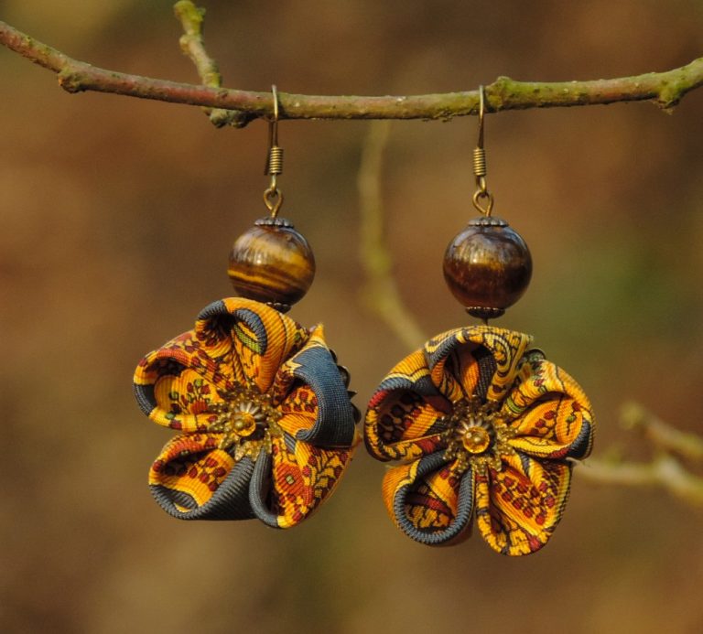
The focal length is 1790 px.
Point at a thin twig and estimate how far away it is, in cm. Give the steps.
Position in the image: (376, 243)
Endpoints: (371, 123), (407, 346)
Span in the image = √((407 - 371)² + (346 - 123)²) = 226 px
Actual span ≈ 5.1 cm
Depth = focal length · actual span / span in the image = 1790 · 5.1 / 226 = 40.4 cm
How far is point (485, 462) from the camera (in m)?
0.276
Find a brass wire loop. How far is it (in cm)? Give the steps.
Position in the image: (274, 161)
Endpoints: (273, 217), (275, 84)
Span in the image = √((275 - 273)² + (217 - 84)²) = 133 px
Actual span ≈ 2.1 cm
Depth = focal length · actual span / span in the image = 1790 · 2.1 / 133 = 28.3 cm
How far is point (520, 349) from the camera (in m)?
0.270
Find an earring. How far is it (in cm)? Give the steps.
Position in the image: (478, 408)
Endpoints: (481, 86), (485, 540)
Span in the image = √((485 - 481)² + (540 - 86)²) = 454 px
Actual span ≈ 6.9 cm
Depth = focal length · actual span / span in the image = 1790 · 6.9 / 454 = 27.2 cm
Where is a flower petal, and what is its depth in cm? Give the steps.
Position in the image: (316, 394)
Endpoints: (300, 349), (334, 446)
Span in the image = √((334 - 300)² + (446 - 349)²) = 103 px
Actual span ≈ 1.6 cm
Depth = focal length · actual span / span in the image = 1790 · 1.6 / 103 = 27.8 cm
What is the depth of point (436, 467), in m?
0.275
